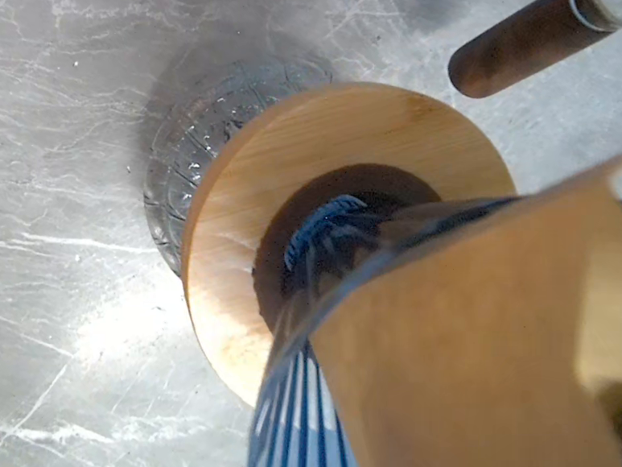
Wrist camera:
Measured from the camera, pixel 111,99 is 9 in away.
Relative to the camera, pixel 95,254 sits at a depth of 10 in.
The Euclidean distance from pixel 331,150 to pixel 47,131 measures 6 in.
